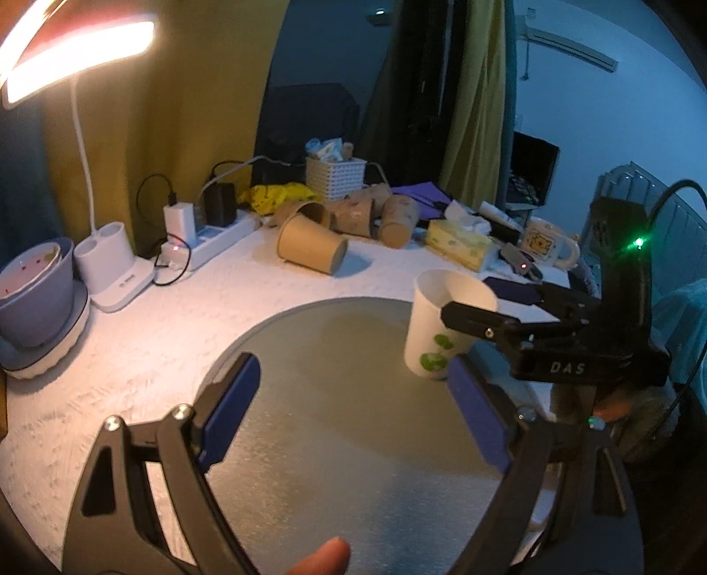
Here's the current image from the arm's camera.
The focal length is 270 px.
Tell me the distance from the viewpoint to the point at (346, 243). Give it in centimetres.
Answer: ~35.7 centimetres
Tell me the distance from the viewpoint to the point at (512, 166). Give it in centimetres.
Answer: ~145.5 centimetres
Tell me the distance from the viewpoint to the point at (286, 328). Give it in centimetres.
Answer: ~26.4 centimetres
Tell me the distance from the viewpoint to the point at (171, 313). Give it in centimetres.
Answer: ~25.4 centimetres
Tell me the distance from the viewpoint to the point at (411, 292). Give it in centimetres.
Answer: ~34.7 centimetres
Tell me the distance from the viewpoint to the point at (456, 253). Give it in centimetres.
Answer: ~42.6 centimetres
